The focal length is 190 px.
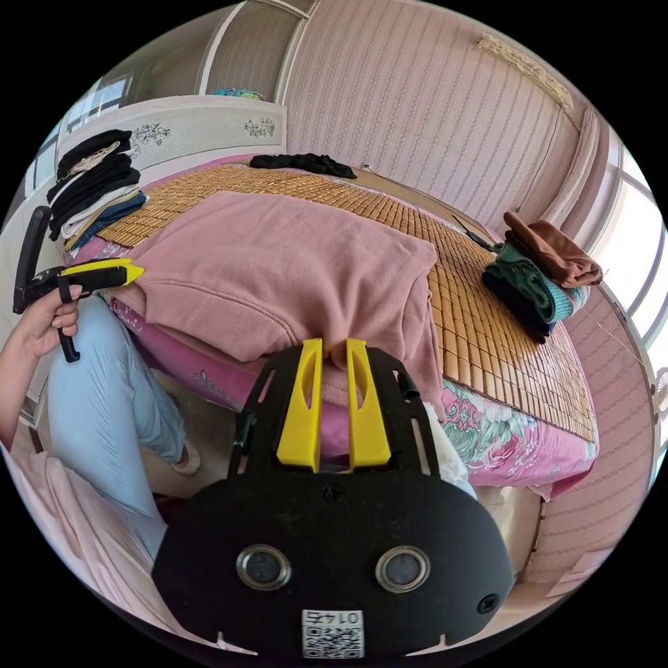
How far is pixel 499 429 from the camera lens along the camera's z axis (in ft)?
0.610

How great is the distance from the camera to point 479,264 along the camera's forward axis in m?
0.504

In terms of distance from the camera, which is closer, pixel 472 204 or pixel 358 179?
pixel 358 179

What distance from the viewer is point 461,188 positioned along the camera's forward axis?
3.875 ft

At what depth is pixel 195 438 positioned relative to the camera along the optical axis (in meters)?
0.509

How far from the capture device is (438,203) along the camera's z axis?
1126 millimetres

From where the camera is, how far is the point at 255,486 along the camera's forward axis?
44mm

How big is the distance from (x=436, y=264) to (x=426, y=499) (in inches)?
17.47

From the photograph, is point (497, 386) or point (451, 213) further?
point (451, 213)

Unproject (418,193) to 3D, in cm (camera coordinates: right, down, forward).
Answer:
(64.5, -113.4, 117.0)

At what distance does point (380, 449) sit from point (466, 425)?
197 millimetres

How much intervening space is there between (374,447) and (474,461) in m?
0.229

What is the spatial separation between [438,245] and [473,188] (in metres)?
1.559

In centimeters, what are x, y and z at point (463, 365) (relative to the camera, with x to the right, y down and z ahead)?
(17.0, 3.3, 22.3)

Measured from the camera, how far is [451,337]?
0.247 meters

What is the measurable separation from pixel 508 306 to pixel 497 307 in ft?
0.222

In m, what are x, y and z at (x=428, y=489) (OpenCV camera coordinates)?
(0.027, 0.042, 0.042)

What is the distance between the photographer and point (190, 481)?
423 mm

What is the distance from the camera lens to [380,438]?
0.063 metres

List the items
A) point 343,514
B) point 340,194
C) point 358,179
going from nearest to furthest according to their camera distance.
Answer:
point 343,514
point 340,194
point 358,179

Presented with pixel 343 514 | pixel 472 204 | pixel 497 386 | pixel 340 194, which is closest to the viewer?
pixel 343 514

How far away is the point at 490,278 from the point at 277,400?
1.886ft
